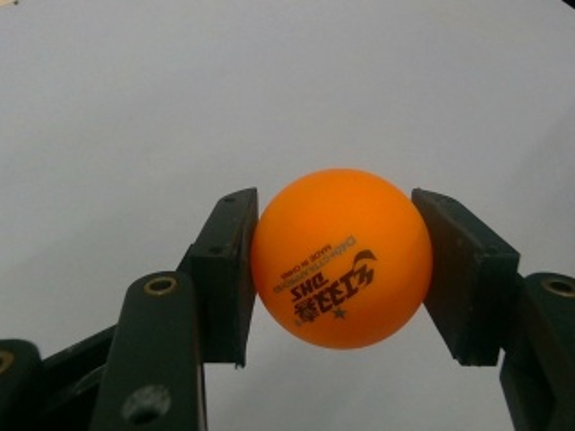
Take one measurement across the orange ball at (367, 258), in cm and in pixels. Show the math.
Actual size ≈ 4.0 cm
Edge pixels: (252, 258), (432, 258)
Apparent size = 432 - 252 = 180 px
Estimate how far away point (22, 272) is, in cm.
16.6
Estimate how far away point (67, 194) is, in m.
0.18
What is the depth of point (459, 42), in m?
0.30
